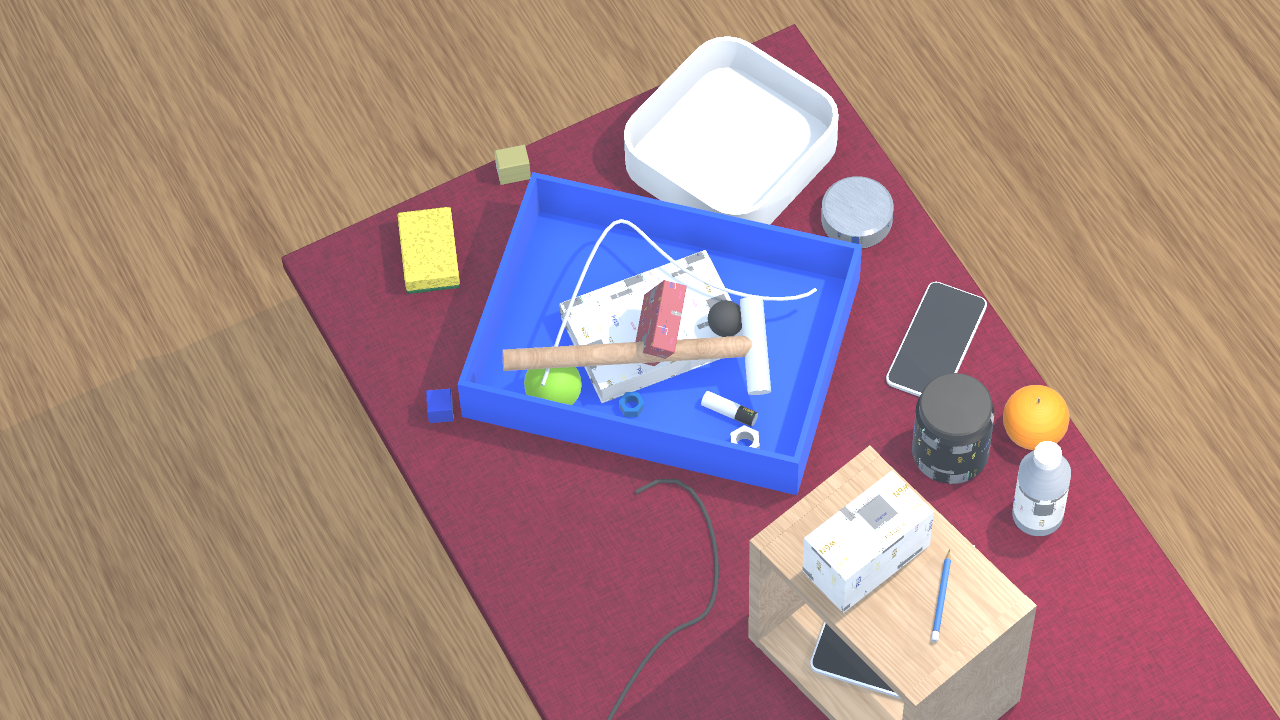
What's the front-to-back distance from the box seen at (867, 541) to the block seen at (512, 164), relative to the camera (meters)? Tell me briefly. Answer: Around 0.6 m, I think.
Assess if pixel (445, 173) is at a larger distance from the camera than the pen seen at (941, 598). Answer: yes
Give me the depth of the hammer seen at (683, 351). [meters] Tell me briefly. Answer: Roughly 3.8 m.
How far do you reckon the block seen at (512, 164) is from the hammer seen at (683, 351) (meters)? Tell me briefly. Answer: Close to 0.4 m.
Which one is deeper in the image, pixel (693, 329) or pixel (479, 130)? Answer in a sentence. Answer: Pixel (479, 130) is more distant.
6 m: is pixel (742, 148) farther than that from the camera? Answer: no
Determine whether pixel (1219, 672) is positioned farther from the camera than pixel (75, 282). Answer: no
